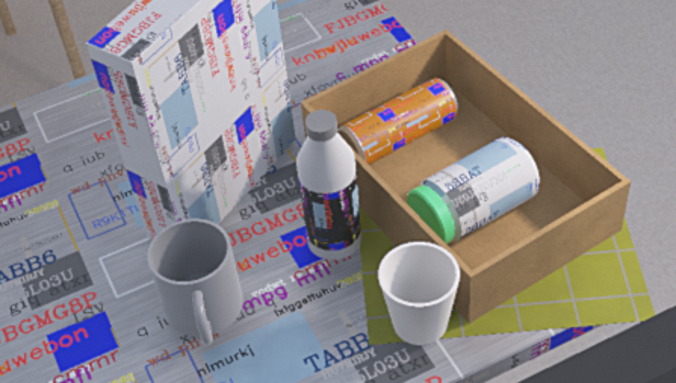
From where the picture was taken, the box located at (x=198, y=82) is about 40.9 inches away.
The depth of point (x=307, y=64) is 52.7 inches.
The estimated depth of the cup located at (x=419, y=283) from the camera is 41.9 inches.
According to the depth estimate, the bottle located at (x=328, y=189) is 41.3 inches from the camera.
